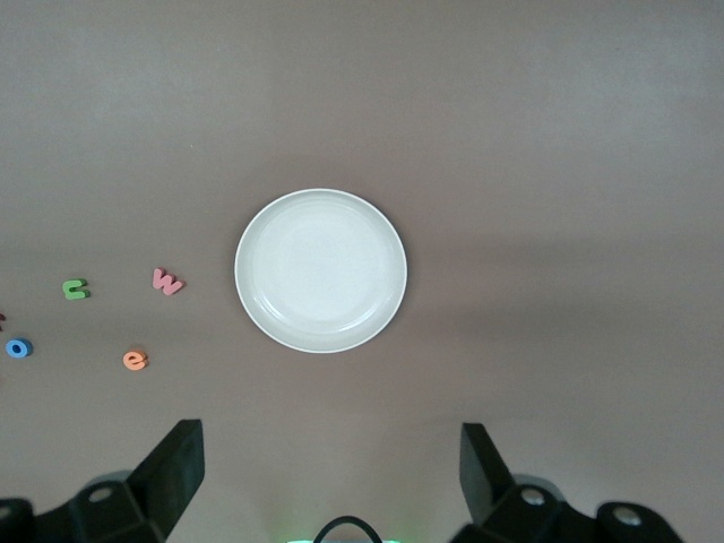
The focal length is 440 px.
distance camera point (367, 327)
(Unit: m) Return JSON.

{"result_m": 0.537}

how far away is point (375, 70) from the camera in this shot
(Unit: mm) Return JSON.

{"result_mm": 470}

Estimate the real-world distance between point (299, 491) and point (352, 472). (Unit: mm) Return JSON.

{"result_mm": 82}

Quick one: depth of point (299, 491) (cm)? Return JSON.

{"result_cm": 61.8}

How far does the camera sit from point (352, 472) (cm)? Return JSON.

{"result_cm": 61.0}

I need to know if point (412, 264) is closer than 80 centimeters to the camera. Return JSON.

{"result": true}

